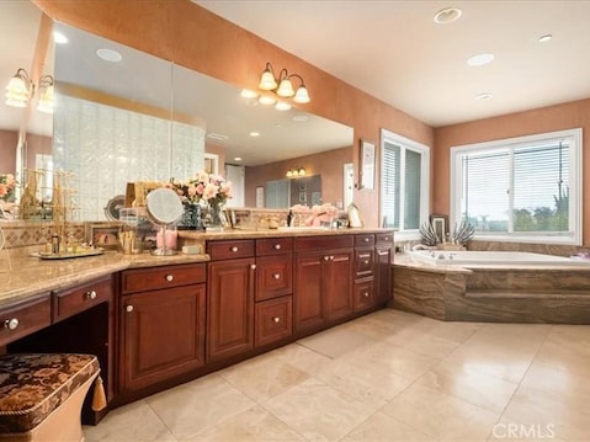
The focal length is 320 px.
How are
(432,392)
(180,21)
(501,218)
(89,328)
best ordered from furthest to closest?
1. (501,218)
2. (180,21)
3. (432,392)
4. (89,328)

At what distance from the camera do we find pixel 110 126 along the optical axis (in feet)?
6.57

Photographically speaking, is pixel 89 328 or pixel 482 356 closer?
pixel 89 328

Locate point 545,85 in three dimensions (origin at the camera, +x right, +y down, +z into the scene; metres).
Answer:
(2.84, -1.55, 3.82)

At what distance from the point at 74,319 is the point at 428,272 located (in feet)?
10.1

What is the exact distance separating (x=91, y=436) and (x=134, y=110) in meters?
1.89

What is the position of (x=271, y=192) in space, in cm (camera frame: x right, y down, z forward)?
(-24, -27, 308)

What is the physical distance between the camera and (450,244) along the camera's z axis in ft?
16.2

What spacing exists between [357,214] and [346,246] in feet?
2.47

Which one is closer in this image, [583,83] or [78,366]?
[78,366]

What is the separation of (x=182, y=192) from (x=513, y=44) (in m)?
3.13

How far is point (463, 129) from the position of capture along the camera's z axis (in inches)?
202

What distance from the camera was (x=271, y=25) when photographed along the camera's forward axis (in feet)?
8.53

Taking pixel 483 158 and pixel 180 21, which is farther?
pixel 483 158

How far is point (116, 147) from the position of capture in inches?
79.7

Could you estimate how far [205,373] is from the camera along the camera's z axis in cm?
197

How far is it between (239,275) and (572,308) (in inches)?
125

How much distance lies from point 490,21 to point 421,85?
121cm

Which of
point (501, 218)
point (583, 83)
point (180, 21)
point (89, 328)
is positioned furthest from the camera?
point (501, 218)

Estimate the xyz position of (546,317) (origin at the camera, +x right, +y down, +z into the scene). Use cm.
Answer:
(236, 91, 316)

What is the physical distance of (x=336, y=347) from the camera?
248cm

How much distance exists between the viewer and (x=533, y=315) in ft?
10.4

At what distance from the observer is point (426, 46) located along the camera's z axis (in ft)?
9.71
